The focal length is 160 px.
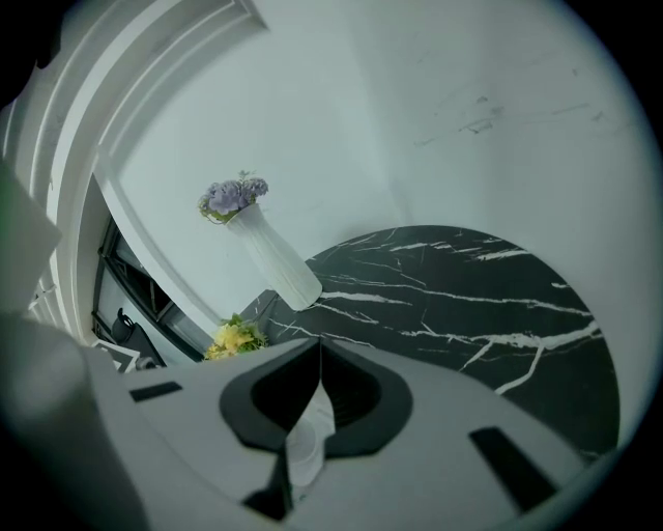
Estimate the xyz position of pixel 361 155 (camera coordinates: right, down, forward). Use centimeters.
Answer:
(11.6, -36.8, 45.1)

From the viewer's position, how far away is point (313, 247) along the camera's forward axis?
0.581 m

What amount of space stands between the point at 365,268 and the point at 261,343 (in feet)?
0.892

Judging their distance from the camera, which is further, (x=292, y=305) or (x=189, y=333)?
(x=189, y=333)

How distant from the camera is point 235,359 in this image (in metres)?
0.069

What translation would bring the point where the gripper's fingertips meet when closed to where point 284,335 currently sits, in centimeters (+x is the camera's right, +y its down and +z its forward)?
(-8.0, 9.3, 19.8)

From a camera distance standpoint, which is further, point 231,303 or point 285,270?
point 231,303

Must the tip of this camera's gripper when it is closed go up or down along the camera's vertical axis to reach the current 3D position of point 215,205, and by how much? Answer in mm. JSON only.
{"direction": "up", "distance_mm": 155}

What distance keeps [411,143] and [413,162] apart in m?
0.044

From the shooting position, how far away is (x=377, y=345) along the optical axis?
0.602 ft

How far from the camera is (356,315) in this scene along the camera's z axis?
0.808 ft

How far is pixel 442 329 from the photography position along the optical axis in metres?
0.149

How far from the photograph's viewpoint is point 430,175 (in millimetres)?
264

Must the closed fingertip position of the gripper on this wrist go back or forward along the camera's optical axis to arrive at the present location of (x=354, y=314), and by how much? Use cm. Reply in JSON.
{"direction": "forward", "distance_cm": 14.4}

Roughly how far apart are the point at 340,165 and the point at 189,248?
675 mm

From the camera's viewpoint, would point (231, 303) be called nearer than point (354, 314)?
No

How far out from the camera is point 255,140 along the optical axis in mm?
409

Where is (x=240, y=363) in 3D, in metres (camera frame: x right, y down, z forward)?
(-0.043, 0.050, 0.066)

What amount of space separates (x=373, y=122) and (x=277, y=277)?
1.470 ft

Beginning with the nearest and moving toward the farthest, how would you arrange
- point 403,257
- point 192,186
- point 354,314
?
point 354,314
point 403,257
point 192,186

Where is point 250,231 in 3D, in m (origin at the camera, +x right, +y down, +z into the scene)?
(-0.145, -0.064, 0.278)

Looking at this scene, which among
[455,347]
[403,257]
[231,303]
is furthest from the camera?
[231,303]

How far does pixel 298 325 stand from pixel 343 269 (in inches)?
6.79

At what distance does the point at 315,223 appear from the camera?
546 mm

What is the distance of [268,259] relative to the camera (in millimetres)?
296

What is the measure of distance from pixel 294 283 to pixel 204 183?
20.30 inches

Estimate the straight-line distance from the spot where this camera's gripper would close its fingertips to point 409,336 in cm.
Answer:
13.0
